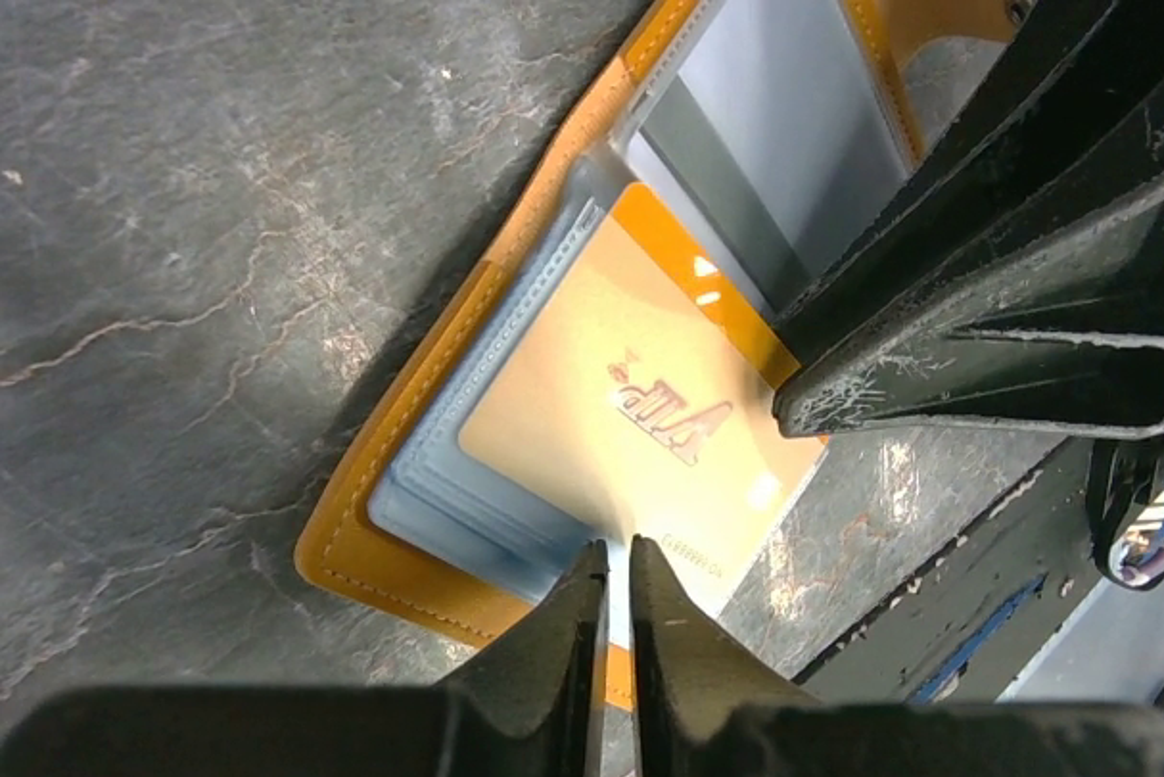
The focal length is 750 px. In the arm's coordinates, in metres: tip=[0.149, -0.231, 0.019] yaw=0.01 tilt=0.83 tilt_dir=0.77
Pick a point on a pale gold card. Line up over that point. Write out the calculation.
Pale gold card: pixel (624, 411)
Spot straight below the gripper: (574, 538)
Error right in the image ≈ 0.001 m
Error up in the image ≈ 0.030 m
Image right, in the arm's axes = (cos(yaw), sin(yaw)) = (cos(0.01), sin(0.01)) = (1.000, 0.010)
Image up, in the arm's axes = (-sin(yaw), cos(yaw)) = (-0.010, 1.000)
Move = error right * image right + error up * image up = 0.001 * (1.000, 0.010) + 0.030 * (-0.010, 1.000) = (0.001, 0.030) m
New position = tip + move = (0.149, -0.231) + (0.001, 0.030) = (0.150, -0.201) m
Distance to move = sqrt(0.001^2 + 0.030^2) = 0.030 m
Lined up already (within 0.02 m)? 0.030 >= 0.02, so no
